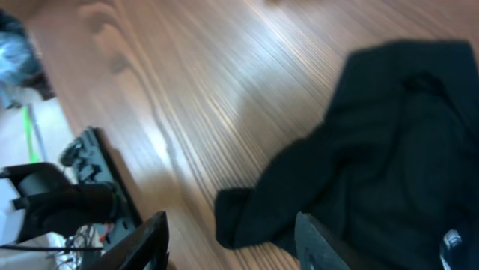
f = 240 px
**Question:** How much more forward travel do the fingers need to be level with the black garment at (x=379, y=173) in millimetres? Digits only.
**Answer:** 186

**Question:** For alignment with the black garment at (x=379, y=173), what lateral step should the arm take in millimetres? Digits only. Count right as positive.
**Answer:** 179

